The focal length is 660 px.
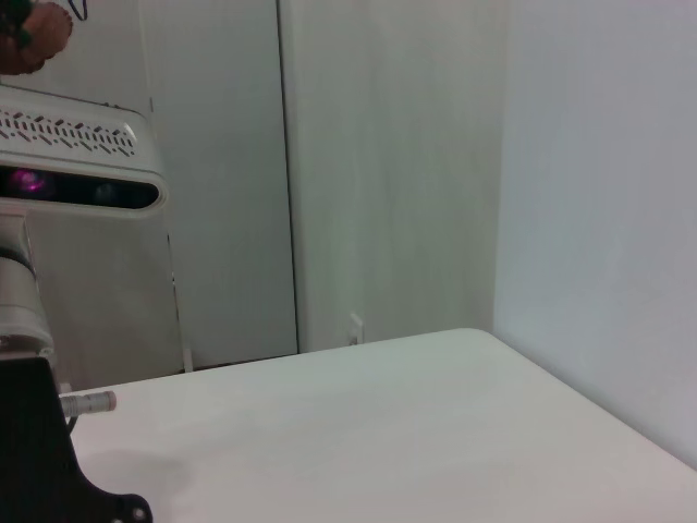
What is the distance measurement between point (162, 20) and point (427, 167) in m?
1.10

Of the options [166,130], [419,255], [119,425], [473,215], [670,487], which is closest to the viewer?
[670,487]

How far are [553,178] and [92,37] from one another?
1617 mm

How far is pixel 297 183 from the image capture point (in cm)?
203.7

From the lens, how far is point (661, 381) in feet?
1.76

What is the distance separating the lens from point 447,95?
43.50 inches

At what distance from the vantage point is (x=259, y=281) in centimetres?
221.3

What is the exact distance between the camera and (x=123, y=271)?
2.06m

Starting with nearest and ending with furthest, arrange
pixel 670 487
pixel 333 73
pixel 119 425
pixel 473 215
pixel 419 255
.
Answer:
pixel 670 487, pixel 119 425, pixel 473 215, pixel 419 255, pixel 333 73

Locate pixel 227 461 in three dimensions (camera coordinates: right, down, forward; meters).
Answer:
(-0.100, 0.154, 0.516)

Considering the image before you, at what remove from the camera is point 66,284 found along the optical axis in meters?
2.01

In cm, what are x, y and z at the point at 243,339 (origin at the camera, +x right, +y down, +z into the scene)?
(-38.4, 25.9, 224.8)

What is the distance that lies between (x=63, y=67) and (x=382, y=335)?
1166 millimetres

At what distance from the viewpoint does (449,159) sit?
1124mm

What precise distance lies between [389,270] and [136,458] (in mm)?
958

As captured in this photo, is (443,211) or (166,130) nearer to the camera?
(443,211)

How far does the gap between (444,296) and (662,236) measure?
2.299 ft

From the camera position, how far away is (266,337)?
227.3 centimetres

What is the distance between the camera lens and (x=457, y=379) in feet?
2.13

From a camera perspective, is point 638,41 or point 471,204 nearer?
point 638,41

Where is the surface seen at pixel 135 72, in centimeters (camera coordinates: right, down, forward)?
(-63.3, -54.9, 191.0)

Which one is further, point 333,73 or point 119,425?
point 333,73

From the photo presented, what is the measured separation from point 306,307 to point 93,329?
66.7 centimetres
